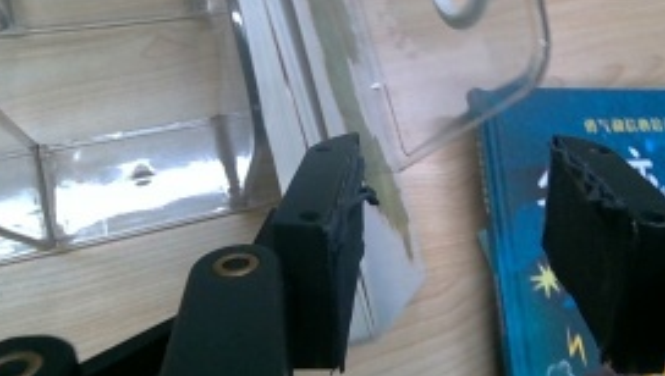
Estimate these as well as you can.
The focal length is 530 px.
Operator: depth from camera for the point at (353, 220)
Use centimeters. Just the number.
Robot: 9.2
Operator: Estimate, in the real 3D scene, the distance from the point at (580, 15) to the point at (353, 220). Use centimeters. Just the number.
Robot: 30.2
Operator: Tell me the distance between the camera and the point at (634, 20). Use centimeters. Just the number.
Robot: 33.1
Operator: For this image, is the camera closer to the point at (287, 208) or not, when compared with the point at (448, 365)? Return a boolean.
Robot: true
Operator: Camera-to-point at (580, 15) range (centimeters)? Just the number.
Robot: 32.2
Operator: Estimate, in the real 3D scene, the distance from the point at (287, 208) to the point at (123, 145). Use centimeters. Just the number.
Robot: 19.7
Operator: I'd like the distance from the camera to the point at (475, 240). Use centimeters. Just the number.
Robot: 28.0
